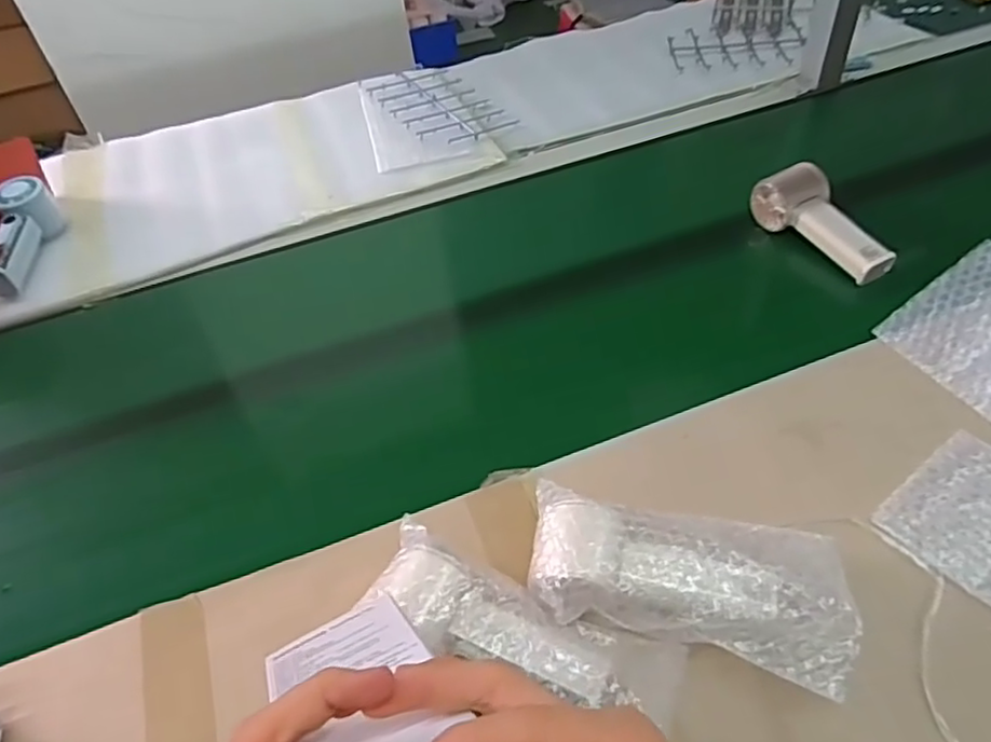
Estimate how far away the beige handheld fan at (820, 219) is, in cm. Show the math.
Edges: (771, 175), (867, 283)
True size: about 14.9 cm
Size in pixels = sqrt((867 - 771)^2 + (283 - 175)^2) = 144 px
Focal length: about 690 px
Depth = focal length * true size / size in pixels = 690 * 14.9 / 144 = 71.4 cm
